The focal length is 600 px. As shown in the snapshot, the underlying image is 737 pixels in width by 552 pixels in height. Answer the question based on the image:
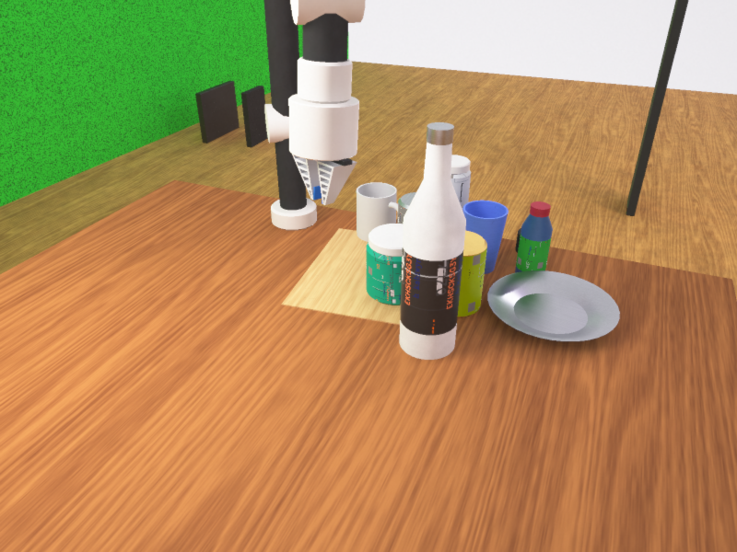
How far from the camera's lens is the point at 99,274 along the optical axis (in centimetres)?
98.0

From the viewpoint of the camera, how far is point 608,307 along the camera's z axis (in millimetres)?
866

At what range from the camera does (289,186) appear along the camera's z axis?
3.564 feet

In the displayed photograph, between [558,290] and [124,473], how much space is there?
0.651 meters

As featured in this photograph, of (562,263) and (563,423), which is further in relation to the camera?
(562,263)

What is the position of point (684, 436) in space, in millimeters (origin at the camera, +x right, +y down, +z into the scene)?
(357, 181, 674)

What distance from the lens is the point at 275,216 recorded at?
1.111m

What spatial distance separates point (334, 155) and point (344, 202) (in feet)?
6.987

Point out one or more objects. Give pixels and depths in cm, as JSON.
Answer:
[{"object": "cup", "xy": [486, 226], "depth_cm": 92.5}, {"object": "bottle", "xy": [534, 239], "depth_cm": 92.2}, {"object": "mug", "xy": [375, 207], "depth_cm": 103.6}]

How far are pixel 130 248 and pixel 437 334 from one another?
0.598 m

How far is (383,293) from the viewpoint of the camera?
88.5cm

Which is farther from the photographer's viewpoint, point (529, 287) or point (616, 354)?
point (529, 287)

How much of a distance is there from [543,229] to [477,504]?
467 mm

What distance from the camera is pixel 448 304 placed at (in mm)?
749

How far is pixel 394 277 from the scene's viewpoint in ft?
2.840

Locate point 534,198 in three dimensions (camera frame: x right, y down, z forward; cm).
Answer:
(79.3, -37.1, 285.1)

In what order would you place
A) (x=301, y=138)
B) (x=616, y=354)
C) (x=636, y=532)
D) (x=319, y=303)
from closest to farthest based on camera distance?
(x=636, y=532), (x=301, y=138), (x=616, y=354), (x=319, y=303)

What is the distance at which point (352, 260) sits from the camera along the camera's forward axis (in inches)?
39.96
